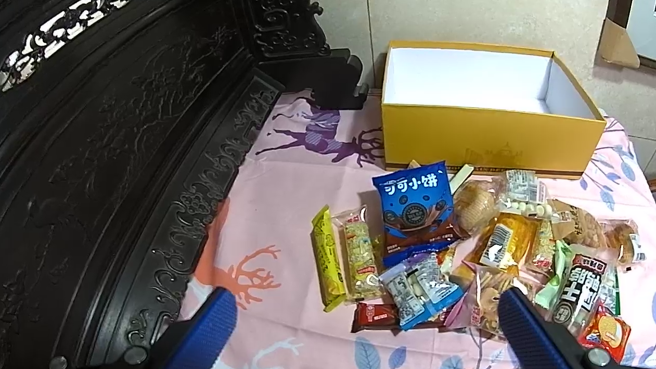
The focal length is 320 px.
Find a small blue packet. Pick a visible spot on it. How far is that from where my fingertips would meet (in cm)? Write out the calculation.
Where the fingertips would meet: pixel (364, 280), depth ≈ 13.1 cm
Small blue packet: pixel (416, 198), depth ≈ 36.9 cm
Forward = object depth − fingertip depth = 36.9 − 13.1 = 23.8 cm
Right of the fingertips ≈ 6.0 cm
Down from the fingertips ≈ -3.3 cm
Straight-line distance = √(forward² + right² + down²) = √(23.8² + 6.0² + (-3.3)²) = 24.8 cm
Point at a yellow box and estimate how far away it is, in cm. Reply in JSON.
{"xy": [543, 121], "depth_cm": 36.4}
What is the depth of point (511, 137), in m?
0.396
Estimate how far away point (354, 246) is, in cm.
37.5
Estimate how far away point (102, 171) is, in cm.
24.0
